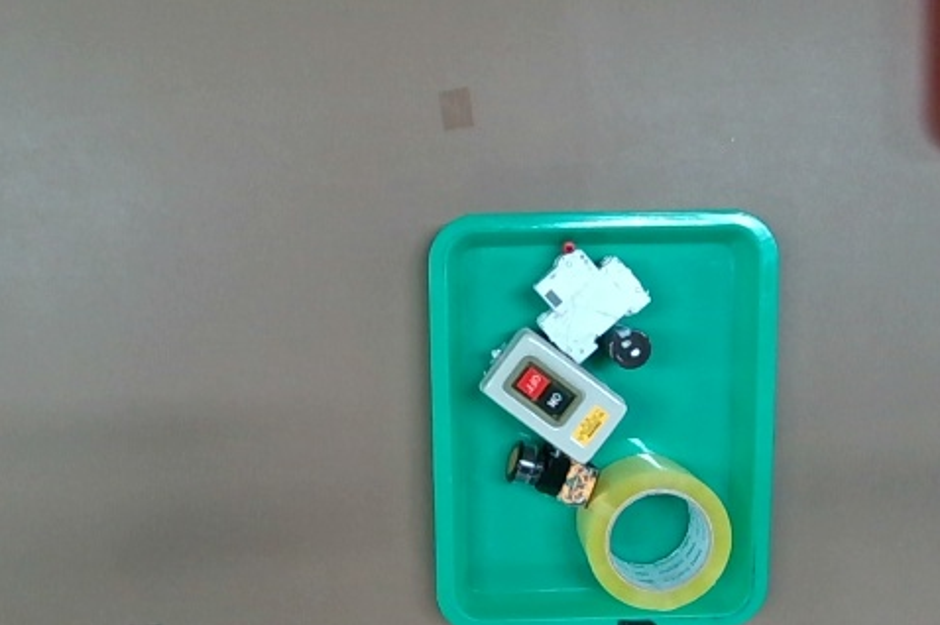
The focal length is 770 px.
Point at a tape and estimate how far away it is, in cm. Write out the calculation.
Position in the image: (683, 576)
Edges: (592, 499), (719, 574)
Apparent span = √((719 − 592)² + (574 − 499)²) = 147 px
True span ≈ 11.3 cm
Depth = focal length × true span ÷ apparent span = 770 × 11.3 ÷ 147 = 59.2 cm
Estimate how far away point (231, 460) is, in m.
0.620
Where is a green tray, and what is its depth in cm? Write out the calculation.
Position in the image: (512, 568)
Edges: (433, 423), (771, 423)
Apparent span = 771 − 433 = 338 px
True span ≈ 26.3 cm
Depth = focal length × true span ÷ apparent span = 770 × 26.3 ÷ 338 = 59.9 cm
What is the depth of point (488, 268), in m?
0.595
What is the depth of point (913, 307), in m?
0.602
